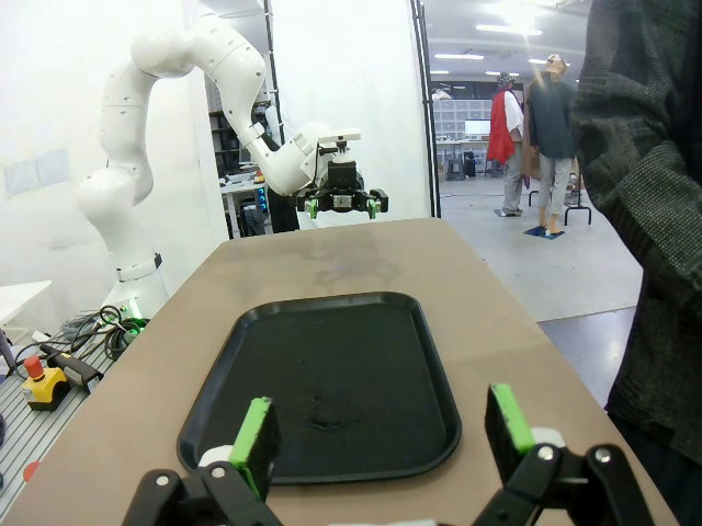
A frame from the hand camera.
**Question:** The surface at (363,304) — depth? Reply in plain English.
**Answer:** Maybe 59.5 cm.

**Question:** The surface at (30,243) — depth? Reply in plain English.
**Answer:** Maybe 178.8 cm.

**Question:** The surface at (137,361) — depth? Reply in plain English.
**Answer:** Maybe 49.7 cm.

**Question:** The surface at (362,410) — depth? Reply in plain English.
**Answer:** Maybe 38.0 cm.

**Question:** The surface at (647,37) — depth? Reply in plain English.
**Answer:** Maybe 25.0 cm.

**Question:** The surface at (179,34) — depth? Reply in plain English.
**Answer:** Maybe 62.1 cm.

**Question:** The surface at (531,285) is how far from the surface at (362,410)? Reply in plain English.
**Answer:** About 262.6 cm apart.

